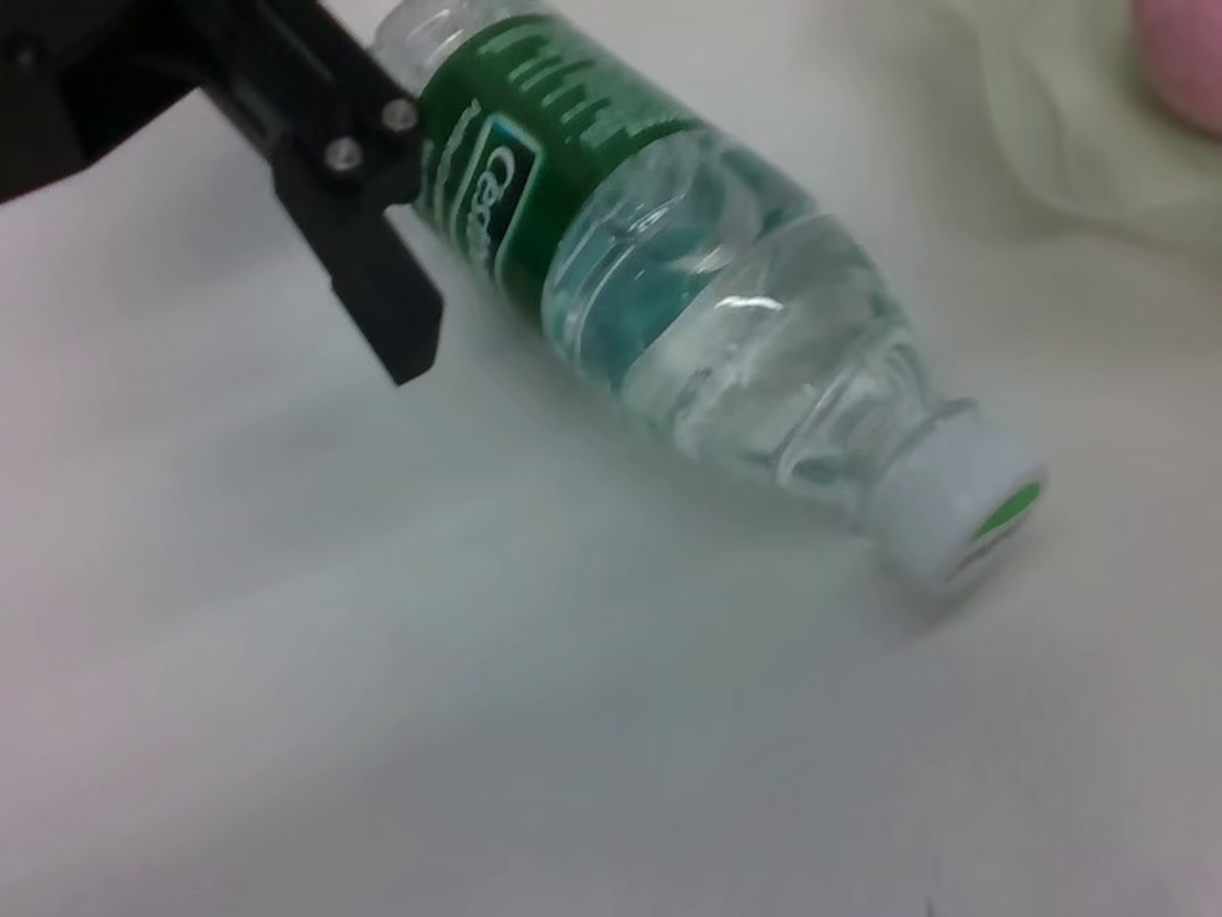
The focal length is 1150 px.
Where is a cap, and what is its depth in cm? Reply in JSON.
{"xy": [965, 486], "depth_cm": 19.9}
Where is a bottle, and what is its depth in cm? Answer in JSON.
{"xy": [676, 268], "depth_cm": 22.0}
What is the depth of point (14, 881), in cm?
23.9
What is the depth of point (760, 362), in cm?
21.7
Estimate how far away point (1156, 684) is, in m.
0.22
